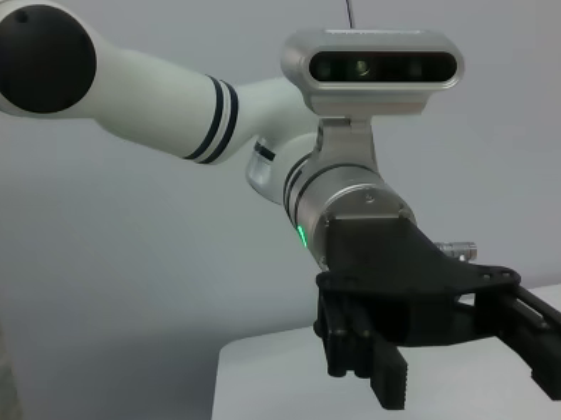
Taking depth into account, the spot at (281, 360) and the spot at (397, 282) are 39 centimeters apart.
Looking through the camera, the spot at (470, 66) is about 84 centimeters away.
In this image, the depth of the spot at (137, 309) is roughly 87 centimeters.
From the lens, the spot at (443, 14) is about 83 centimeters away.
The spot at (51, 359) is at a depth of 88 centimeters.
